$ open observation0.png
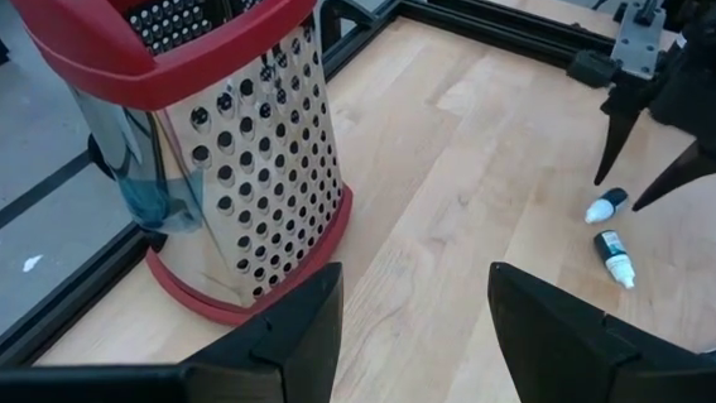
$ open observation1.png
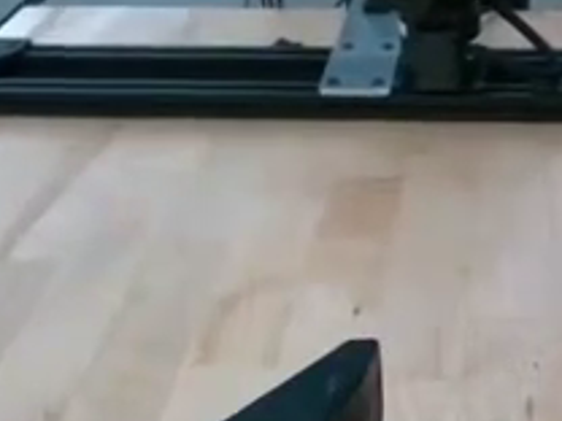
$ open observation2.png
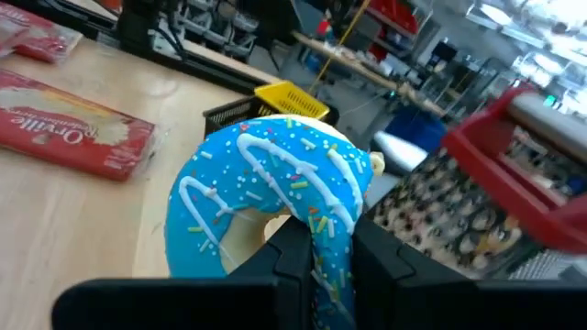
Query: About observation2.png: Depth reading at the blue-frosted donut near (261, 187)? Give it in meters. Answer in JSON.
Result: {"result_m": 0.088}
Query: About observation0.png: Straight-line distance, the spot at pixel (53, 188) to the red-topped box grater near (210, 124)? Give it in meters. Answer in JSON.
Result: {"result_m": 1.603}
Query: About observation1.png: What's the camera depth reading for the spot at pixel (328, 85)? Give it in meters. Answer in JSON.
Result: {"result_m": 0.625}
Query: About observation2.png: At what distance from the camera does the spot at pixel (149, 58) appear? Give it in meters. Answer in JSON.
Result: {"result_m": 0.508}
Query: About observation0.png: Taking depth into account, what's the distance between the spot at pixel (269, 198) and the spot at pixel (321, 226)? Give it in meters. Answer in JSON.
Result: {"result_m": 0.081}
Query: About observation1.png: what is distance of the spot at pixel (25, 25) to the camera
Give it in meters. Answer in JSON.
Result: {"result_m": 0.806}
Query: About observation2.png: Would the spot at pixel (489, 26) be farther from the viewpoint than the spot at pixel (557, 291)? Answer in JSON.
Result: {"result": true}
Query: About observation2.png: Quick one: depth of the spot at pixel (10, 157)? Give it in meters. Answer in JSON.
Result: {"result_m": 0.251}
